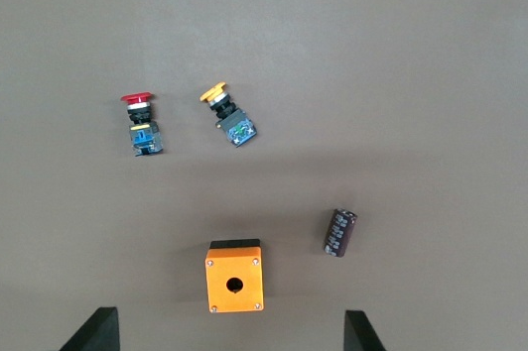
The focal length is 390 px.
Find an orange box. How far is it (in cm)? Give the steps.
Location: (234, 260)
Edge pixels: (232, 240), (235, 311)
Apparent span = sqrt((235 - 232)^2 + (311 - 240)^2) = 71 px
Real span: about 9.7 cm
Depth = focal length * real span / apparent span = 390 * 9.7 / 71 = 53.3 cm
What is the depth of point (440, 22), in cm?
49.1
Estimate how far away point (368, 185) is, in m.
0.54
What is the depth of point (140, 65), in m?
0.50
